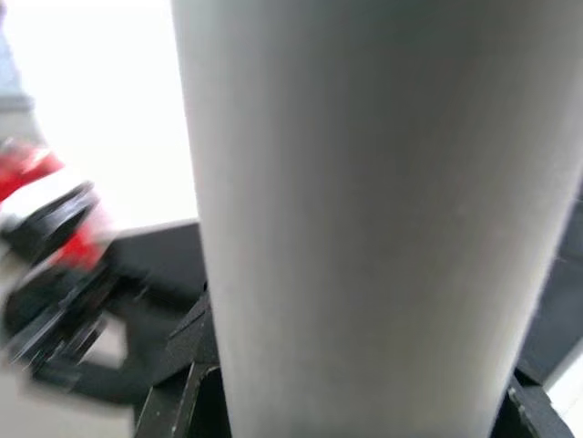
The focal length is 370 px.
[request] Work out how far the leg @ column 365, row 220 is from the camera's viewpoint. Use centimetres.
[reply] 4.4 centimetres
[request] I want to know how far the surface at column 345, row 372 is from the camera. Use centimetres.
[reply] 5.5 centimetres
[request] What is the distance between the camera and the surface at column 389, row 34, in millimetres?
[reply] 36 millimetres
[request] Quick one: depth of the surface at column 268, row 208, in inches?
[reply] 1.9 inches
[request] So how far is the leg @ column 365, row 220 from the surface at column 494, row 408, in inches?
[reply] 1.8 inches
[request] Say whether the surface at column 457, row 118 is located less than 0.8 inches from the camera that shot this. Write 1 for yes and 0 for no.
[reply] 0
